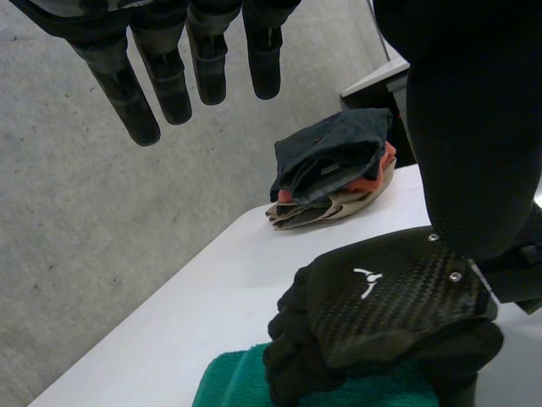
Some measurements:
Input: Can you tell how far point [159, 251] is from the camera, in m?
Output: 0.770 m
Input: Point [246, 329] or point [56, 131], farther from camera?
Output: point [56, 131]
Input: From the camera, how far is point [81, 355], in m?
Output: 0.606 m
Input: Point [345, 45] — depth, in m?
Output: 1.922 m
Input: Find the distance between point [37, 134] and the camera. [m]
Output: 0.619 m
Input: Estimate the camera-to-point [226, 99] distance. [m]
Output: 1.042 m
